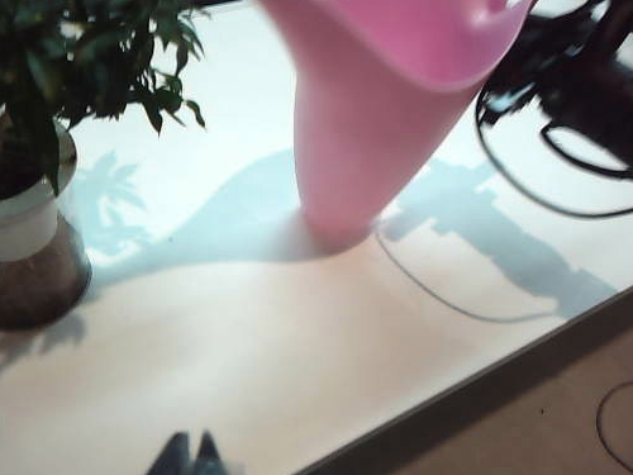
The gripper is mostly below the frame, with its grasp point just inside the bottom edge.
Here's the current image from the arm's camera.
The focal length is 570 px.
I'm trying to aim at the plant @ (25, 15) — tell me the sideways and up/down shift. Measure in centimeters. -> Move 7.3 centimetres left and 4.4 centimetres up to align with the plant @ (25, 15).
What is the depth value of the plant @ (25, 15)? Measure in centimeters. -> It's about 20.9 centimetres away.
